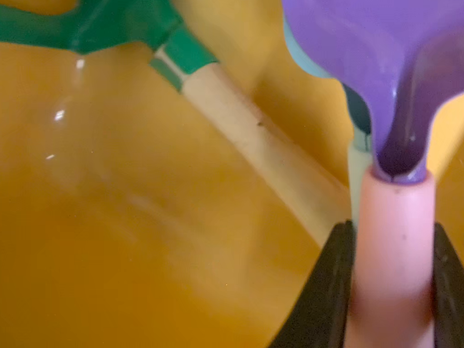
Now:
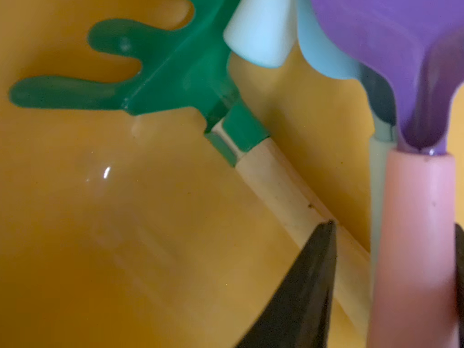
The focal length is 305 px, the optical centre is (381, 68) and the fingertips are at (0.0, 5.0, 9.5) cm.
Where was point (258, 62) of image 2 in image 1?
out of view
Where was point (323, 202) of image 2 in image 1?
[271, 119]
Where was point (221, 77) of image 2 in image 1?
[164, 7]
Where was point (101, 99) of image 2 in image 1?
[42, 34]
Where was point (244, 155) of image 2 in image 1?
[188, 78]
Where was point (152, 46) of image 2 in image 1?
out of view
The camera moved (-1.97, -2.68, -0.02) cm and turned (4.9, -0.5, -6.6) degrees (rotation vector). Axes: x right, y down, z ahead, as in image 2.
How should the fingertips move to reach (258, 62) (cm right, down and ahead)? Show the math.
In image 1: out of view, so can't triangulate
Depth by eye ≈ 11.7 cm
Right of the camera = (x − centre x) × depth / focal length = (258 − 381) × 11.7 / 305 = -4.7 cm
Down from the camera = (y − centre y) × depth / focal length = (62 − 68) × 11.7 / 305 = -0.2 cm
Offset = (right, down, depth) − fingertips = (-4.7, -0.2, 11.7) − (0.0, 5.0, 9.5) = (-4.7, -5.2, 2.2) cm
Between the fingers? no
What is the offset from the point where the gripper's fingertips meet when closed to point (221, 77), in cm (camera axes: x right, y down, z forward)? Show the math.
In image 1: (164, 7)
Lens distortion: small
Corrected for the turn = (164, 7) rotated by (-4.9, 0.5, 6.6) degrees = (178, 10)
Shift in y = 10 − 77 = -67 px
Pixels from centre = 10 − 68 = -58 px
Depth = (focal length × move down − pixels from centre × move ahead) / shift = (305 × (-2.68) − (-58) × (-0.02)) / (-67) = (-817.4 − 1.16) / (-67) = -818.56 / (-67) = 12.2 cm
Right of the camera = (x − centre x) × depth / focal length = (221 − 381) × 12.2 / 305 = -6.4 cm
Down from the camera = (y − centre y) × depth / focal length = (77 − 68) × 12.2 / 305 = 0.4 cm
Offset = (right, down, depth) − fingertips = (-6.4, 0.4, 12.2) − (0.0, 5.0, 9.5) = (-6.4, -4.6, 2.7) cm
Between the fingers? no
